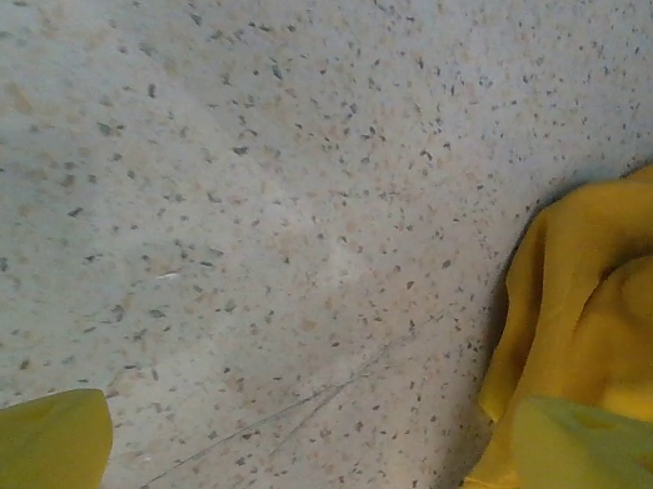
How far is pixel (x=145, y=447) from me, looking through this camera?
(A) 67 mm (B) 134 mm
(B) 134 mm
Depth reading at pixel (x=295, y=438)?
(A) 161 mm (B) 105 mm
(A) 161 mm
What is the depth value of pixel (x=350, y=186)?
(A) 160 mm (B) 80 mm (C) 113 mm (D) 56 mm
(A) 160 mm
